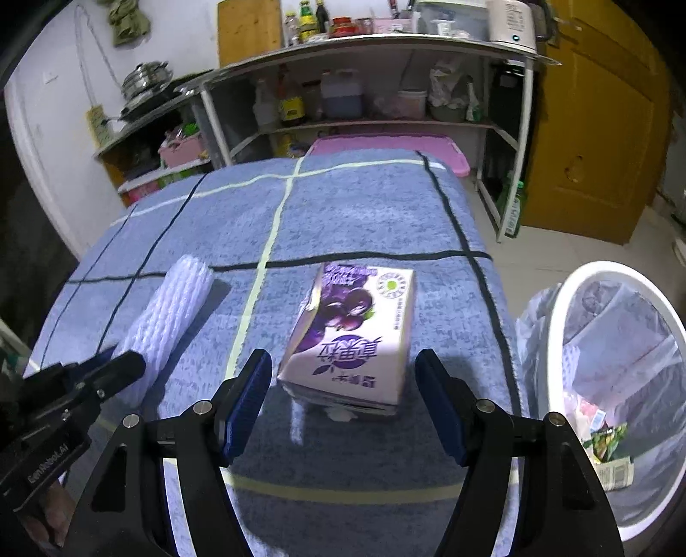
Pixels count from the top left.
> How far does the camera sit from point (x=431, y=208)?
about 22.1 cm
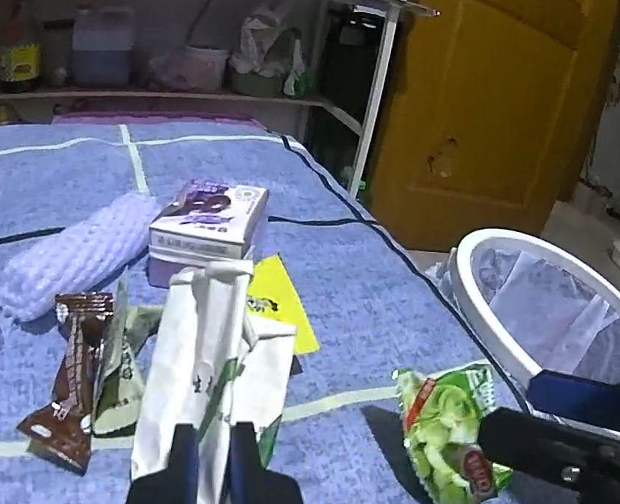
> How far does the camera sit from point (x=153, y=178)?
about 33.3 cm
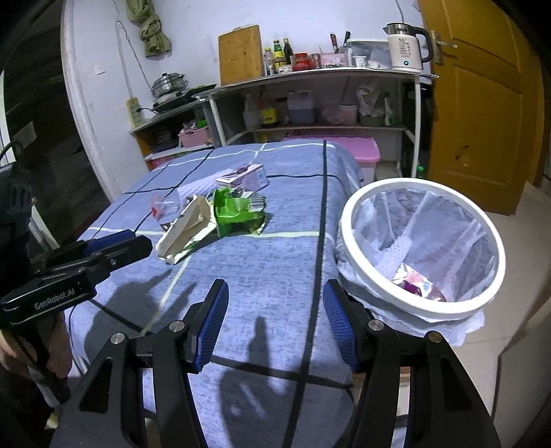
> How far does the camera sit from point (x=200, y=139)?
about 107.2 cm
